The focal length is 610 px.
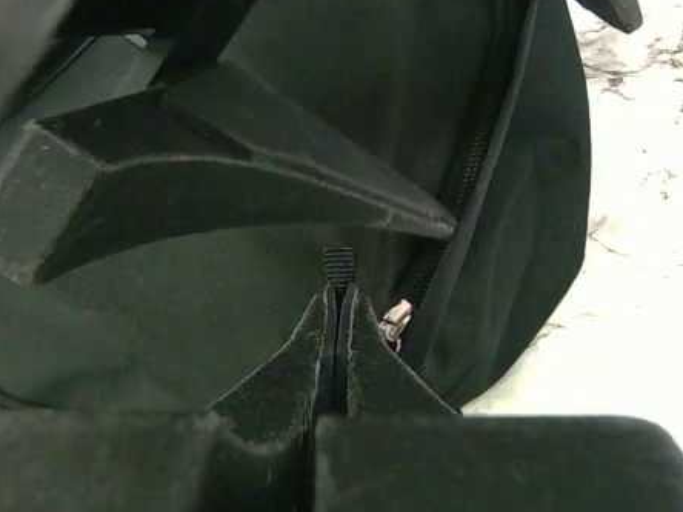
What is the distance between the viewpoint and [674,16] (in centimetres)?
23.8

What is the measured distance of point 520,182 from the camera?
20.9cm

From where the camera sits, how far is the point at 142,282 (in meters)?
0.24

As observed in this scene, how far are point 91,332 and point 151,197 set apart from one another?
18.4 centimetres

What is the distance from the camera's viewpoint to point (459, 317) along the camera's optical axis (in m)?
0.20

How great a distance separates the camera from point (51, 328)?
0.26 meters

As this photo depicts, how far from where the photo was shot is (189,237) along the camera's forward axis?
0.23 metres

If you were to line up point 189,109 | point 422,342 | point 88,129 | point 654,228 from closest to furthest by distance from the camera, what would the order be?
1. point 88,129
2. point 189,109
3. point 422,342
4. point 654,228

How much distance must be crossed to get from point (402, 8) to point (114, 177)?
152 millimetres

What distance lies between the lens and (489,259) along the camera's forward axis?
206 mm

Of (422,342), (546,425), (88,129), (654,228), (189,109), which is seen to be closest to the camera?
(546,425)

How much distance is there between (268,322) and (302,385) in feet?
0.46

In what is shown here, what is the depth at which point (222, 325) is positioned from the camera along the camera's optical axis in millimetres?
236

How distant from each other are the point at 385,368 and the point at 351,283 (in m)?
0.05

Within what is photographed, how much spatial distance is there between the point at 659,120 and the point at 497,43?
3.83 inches

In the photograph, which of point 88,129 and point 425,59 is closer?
point 88,129

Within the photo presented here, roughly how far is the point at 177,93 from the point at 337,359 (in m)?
0.05

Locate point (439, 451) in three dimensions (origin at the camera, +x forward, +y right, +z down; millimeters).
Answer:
(33, 5, 11)

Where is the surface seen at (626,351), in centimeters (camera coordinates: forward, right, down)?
(23.8, 11.5, 3.8)

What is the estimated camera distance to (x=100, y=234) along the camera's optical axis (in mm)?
83

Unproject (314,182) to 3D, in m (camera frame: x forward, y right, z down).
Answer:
(0.118, -0.005, -0.014)

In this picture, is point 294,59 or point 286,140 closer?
point 286,140

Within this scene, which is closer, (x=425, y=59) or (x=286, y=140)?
(x=286, y=140)
